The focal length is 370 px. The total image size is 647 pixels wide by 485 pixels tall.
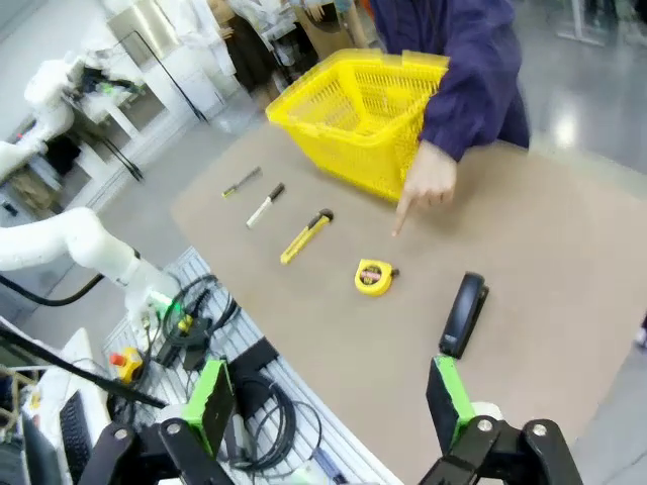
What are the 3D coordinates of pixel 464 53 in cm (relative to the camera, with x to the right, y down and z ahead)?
(22.4, -30.1, 46.5)

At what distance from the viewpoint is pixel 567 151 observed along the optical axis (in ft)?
4.732

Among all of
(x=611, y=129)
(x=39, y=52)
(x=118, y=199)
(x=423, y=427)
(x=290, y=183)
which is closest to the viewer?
(x=423, y=427)

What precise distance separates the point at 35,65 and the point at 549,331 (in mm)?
4309

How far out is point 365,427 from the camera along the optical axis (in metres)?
0.498

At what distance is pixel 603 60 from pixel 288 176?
2225 millimetres

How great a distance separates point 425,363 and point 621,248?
1.125ft

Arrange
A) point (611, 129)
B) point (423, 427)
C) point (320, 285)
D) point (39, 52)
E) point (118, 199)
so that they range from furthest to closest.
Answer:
point (118, 199)
point (39, 52)
point (611, 129)
point (320, 285)
point (423, 427)

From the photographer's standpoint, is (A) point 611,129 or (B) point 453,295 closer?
(B) point 453,295

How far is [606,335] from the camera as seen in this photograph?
14.35 inches

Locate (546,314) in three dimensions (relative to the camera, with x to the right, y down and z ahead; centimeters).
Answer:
(31.7, 8.3, 43.2)

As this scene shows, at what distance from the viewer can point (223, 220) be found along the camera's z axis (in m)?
1.039

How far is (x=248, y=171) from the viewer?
43.98 inches

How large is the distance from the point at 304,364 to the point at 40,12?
4126 mm

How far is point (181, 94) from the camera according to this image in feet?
12.140

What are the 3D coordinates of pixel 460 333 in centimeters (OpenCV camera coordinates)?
(19.7, 10.8, 46.5)

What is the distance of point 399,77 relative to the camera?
2.191 feet

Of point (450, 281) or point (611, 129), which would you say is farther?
point (611, 129)

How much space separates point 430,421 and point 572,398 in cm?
19.7

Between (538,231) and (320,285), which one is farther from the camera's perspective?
(320,285)

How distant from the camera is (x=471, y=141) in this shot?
1.622 feet

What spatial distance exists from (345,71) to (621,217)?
2.067 feet

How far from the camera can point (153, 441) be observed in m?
0.085
